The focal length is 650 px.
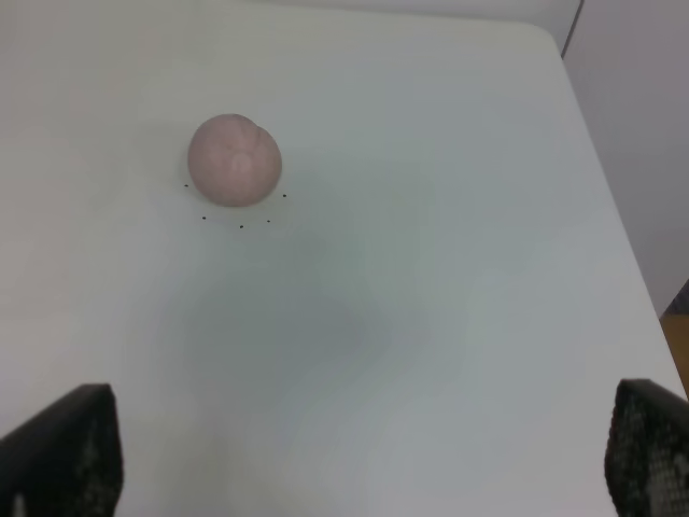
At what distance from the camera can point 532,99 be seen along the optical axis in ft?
1.892

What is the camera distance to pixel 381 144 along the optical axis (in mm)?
523

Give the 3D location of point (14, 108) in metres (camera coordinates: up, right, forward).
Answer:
(0.118, -0.260, 0.518)

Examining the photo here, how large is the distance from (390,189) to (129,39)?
0.936ft

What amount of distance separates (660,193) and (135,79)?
1.860 feet

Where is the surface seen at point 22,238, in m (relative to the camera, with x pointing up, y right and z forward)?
(0.014, -0.213, 0.435)

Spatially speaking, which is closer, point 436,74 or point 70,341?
point 70,341

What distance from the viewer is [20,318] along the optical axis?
0.396 m

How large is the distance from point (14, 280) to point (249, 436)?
0.183 metres

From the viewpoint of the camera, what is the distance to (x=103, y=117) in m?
0.518

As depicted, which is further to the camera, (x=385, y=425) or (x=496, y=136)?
(x=496, y=136)

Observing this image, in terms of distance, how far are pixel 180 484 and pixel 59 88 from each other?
35.4cm

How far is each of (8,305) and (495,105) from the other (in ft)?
1.332

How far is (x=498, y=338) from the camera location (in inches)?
16.20

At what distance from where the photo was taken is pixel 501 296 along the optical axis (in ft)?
1.421

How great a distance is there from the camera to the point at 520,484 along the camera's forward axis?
1.155ft

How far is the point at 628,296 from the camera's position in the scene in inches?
17.38

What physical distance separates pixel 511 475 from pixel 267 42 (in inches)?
17.04

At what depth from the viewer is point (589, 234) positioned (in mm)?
477

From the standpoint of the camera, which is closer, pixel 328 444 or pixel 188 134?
pixel 328 444

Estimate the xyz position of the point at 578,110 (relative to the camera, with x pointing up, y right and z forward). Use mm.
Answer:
(129, 201, 573)
